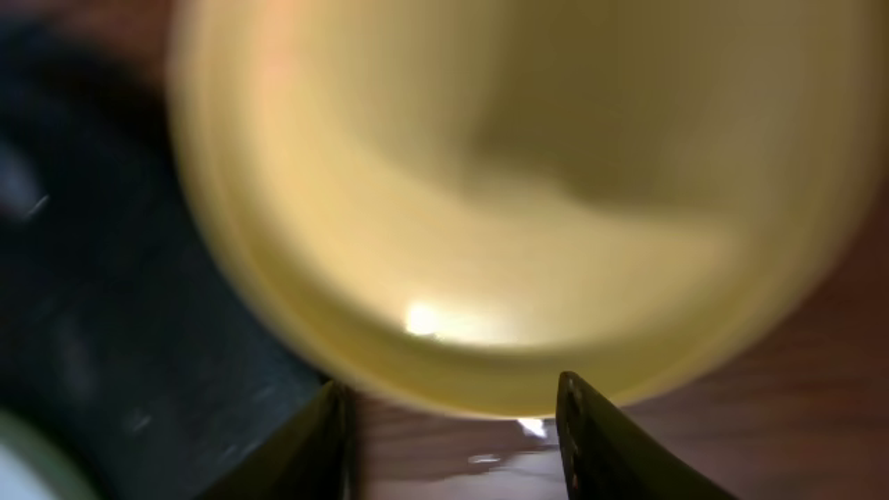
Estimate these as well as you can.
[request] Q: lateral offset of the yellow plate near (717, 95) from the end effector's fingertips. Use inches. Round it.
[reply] right: 3
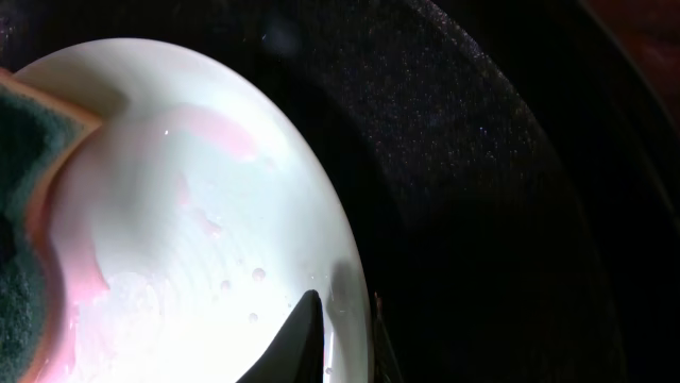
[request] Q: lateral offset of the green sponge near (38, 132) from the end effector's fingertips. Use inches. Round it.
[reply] left: 4
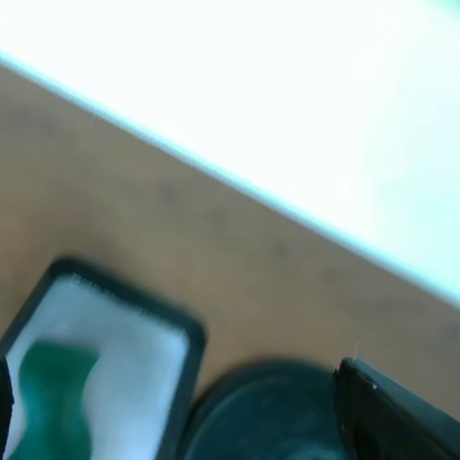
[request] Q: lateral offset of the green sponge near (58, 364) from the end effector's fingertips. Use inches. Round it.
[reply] left: 4
